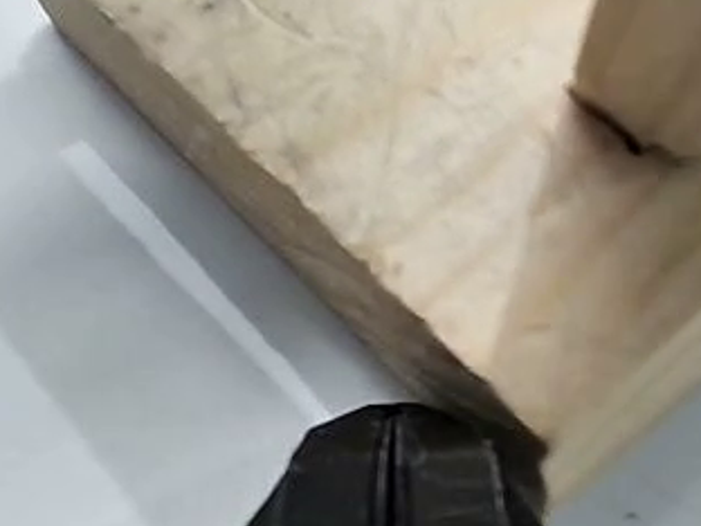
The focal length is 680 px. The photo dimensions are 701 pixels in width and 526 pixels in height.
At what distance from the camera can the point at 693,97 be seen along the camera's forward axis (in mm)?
86

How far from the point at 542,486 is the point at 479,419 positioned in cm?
1.1

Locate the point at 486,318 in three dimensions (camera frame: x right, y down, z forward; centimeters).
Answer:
(1.6, 0.7, 8.0)

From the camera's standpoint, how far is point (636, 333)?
7.8cm

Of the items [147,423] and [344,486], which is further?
[147,423]

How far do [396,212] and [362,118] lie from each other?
17 millimetres

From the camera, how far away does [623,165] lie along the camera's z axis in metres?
0.09

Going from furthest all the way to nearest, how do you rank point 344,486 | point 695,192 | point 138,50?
point 138,50 > point 695,192 > point 344,486

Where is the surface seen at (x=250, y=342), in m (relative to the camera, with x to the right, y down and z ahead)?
(-0.017, 0.014, 0.116)

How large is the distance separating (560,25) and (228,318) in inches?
2.72

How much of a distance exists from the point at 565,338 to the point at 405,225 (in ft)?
0.08

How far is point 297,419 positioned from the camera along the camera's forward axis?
0.11m

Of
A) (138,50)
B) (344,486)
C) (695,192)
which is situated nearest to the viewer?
(344,486)

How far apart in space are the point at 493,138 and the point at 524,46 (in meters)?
0.02

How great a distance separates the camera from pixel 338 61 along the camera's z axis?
10.6 cm

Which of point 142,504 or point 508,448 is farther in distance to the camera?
point 142,504

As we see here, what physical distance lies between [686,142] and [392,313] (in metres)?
0.04

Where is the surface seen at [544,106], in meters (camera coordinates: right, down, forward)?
(0.027, -0.021, 0.097)

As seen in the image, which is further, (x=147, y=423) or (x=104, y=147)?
(x=104, y=147)

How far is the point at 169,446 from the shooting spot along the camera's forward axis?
0.11 meters

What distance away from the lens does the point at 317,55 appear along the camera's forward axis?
0.11 m

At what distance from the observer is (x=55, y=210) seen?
13.7cm

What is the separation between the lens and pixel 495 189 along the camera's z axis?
0.09 m
